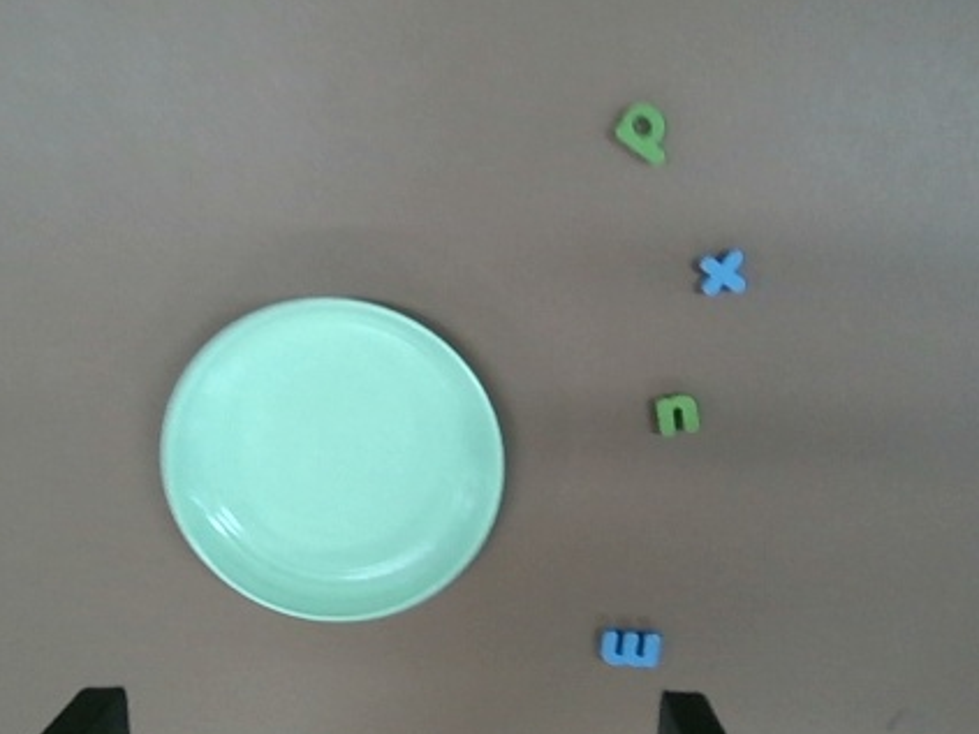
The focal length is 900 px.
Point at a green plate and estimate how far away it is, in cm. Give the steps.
Position in the image: (332, 457)
Endpoints: (211, 339), (452, 579)
Size in the image = sqrt((452 - 211)^2 + (579 - 339)^2) = 340 px
Physical size: about 20.2 cm
Depth = focal length * physical size / size in the image = 900 * 20.2 / 340 = 53.5 cm
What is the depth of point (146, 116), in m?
0.502
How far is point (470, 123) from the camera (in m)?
0.506
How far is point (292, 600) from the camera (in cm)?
55.8
